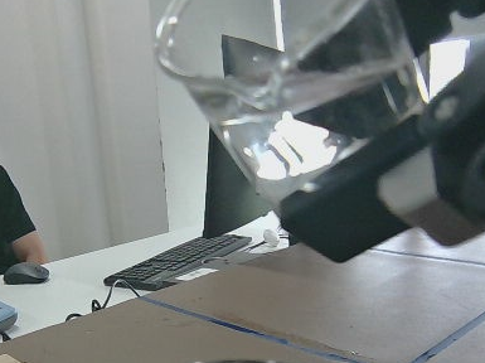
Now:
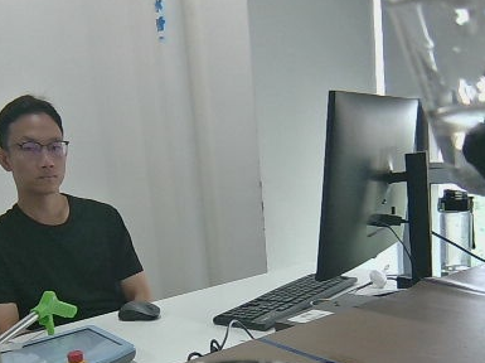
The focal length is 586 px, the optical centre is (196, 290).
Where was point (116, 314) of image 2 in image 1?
[1, 278]
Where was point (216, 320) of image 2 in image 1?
[106, 281]
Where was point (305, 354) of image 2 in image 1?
[184, 311]
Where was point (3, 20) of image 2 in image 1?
out of view
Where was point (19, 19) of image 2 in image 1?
out of view
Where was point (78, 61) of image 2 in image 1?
out of view
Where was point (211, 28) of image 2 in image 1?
out of view
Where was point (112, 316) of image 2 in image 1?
out of view
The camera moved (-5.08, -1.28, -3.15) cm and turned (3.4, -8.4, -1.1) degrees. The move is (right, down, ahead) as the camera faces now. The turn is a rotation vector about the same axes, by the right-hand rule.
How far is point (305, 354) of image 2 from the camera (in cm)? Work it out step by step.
Match in image 1: (184, 311)
Lens distortion: small
Without the rotation = (184, 311) rotated by (-3.4, 8.4, 1.1) degrees = (270, 347)
Parallax in x = 270 − 305 = -35 px
Pixels from centre = 270 − 196 = 74 px
Depth = (focal length × move right − pixels from centre × move ahead) ÷ parallax = (586 × (-5.08) − 74 × (-3.15)) ÷ (-35) = (-2976.88 − (-233.1)) ÷ (-35) = -2743.78 ÷ (-35) = 78.4 cm
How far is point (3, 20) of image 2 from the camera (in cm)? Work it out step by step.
Match in image 1: out of view, so can't triangulate
Estimated depth ≈ 241.4 cm
